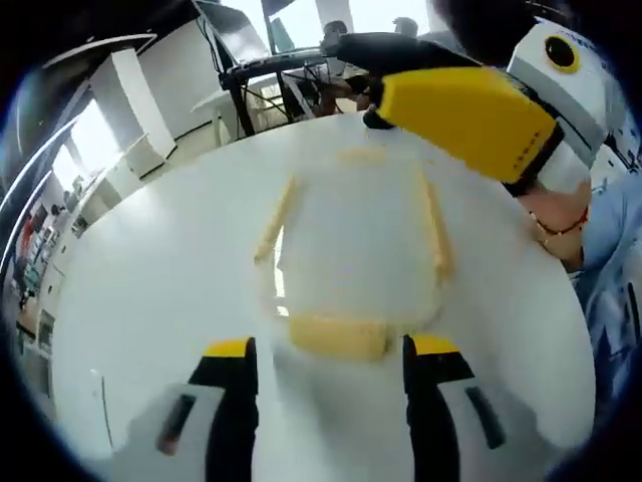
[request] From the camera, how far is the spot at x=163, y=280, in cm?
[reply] 18.8 centimeters
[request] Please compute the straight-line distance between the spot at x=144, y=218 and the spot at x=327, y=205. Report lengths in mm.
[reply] 349 millimeters
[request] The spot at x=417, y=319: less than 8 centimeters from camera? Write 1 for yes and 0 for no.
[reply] 0
